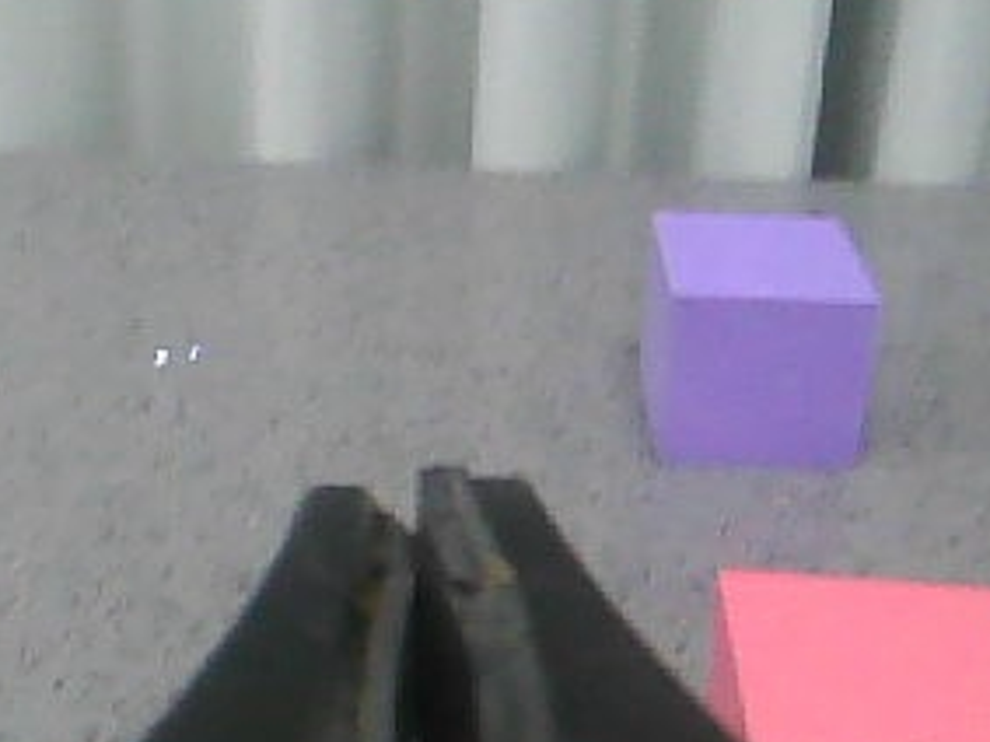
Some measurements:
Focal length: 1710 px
Grasp planning: width of the purple cube? [cm] Tell me briefly.
=> Around 7.1 centimeters across.
